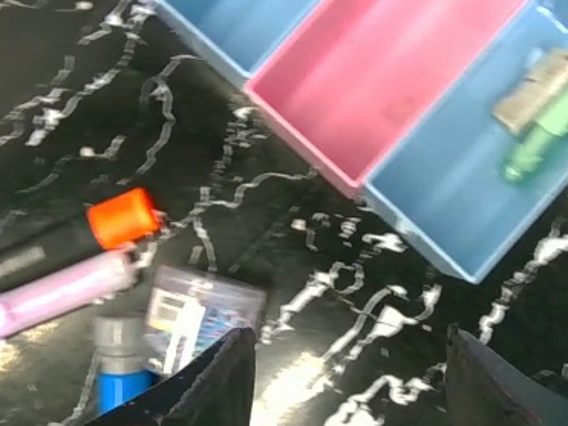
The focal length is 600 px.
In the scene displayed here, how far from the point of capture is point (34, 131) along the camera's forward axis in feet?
1.277

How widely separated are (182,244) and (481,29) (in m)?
0.222

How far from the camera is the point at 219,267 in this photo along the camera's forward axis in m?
0.368

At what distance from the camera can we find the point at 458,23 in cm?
36.3

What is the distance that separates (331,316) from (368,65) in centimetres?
15.3

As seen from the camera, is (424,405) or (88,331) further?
(88,331)

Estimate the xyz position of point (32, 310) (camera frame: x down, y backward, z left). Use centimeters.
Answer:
(5.7, -36.3, 14.6)

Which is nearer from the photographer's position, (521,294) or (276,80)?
(276,80)

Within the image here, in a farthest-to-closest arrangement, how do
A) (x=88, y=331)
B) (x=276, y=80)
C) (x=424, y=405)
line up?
(x=88, y=331), (x=424, y=405), (x=276, y=80)

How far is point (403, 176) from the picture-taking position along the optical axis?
1.176 feet

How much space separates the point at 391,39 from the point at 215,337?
0.204m

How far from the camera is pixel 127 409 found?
0.314 feet

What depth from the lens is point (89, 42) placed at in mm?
391

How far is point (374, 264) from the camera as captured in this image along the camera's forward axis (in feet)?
1.176

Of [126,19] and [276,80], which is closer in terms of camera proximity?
[276,80]

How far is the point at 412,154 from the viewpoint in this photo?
359mm

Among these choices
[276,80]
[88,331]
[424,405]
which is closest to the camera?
[276,80]

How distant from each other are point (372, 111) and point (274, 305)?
0.131 meters

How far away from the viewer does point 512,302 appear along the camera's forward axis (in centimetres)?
34.7

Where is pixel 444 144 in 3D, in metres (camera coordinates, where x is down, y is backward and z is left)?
(-0.041, -0.357, -0.097)

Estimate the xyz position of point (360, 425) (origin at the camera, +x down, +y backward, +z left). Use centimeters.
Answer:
(12.8, -34.9, -4.6)

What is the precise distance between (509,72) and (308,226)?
15.2 centimetres

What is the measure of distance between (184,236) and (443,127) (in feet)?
0.556
